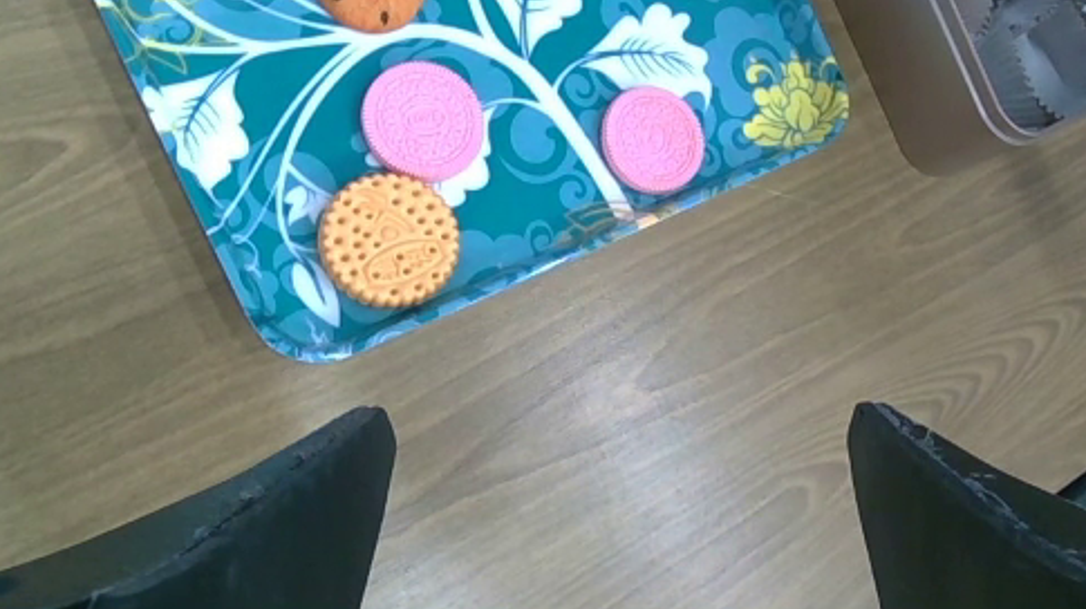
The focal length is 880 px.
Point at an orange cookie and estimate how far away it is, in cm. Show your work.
Position in the image: (388, 238)
Edges: (319, 241), (457, 241)
Span in the image = 457 - 319 = 138 px
Real span ~ 4.7 cm
Depth = focal length * real span / span in the image = 880 * 4.7 / 138 = 30.0 cm
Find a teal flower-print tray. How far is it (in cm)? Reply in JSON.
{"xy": [563, 7], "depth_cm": 35.2}
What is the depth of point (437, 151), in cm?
32.1
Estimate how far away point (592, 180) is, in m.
0.348
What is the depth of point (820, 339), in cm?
38.5
